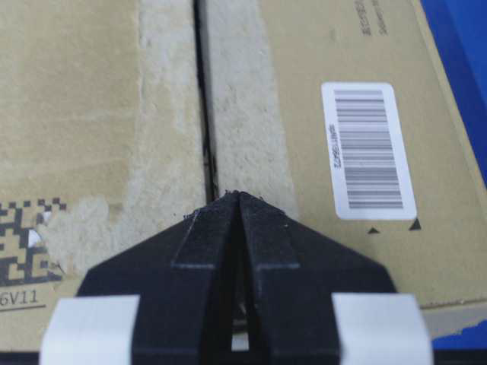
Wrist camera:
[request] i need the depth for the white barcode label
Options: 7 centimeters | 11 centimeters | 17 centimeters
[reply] 17 centimeters
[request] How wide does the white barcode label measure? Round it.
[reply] 3 centimeters
